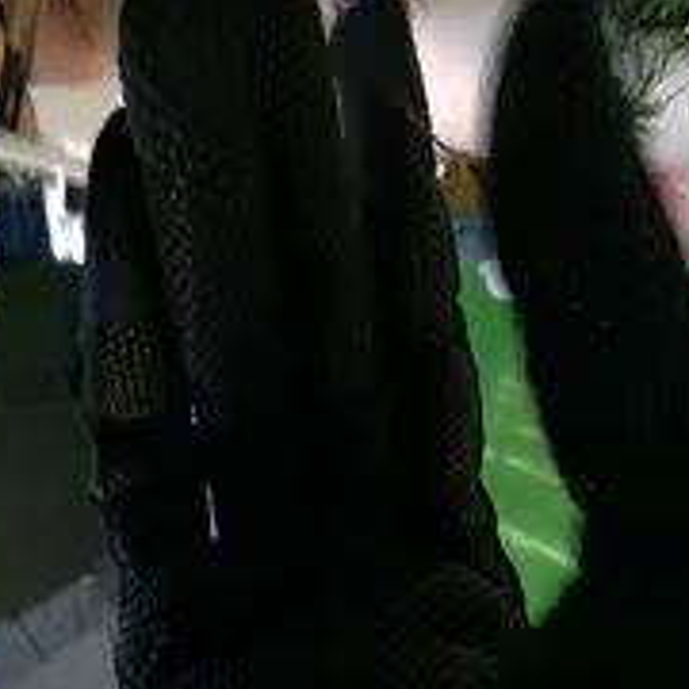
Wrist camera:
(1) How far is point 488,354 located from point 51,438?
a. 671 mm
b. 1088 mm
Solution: b
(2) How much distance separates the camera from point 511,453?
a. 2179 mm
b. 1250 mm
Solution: b
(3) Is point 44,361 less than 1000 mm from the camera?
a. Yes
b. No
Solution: a
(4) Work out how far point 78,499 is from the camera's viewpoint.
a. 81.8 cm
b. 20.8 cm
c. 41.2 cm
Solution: a
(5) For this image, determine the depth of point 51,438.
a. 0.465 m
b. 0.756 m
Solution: b
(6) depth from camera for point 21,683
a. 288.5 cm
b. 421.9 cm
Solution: a
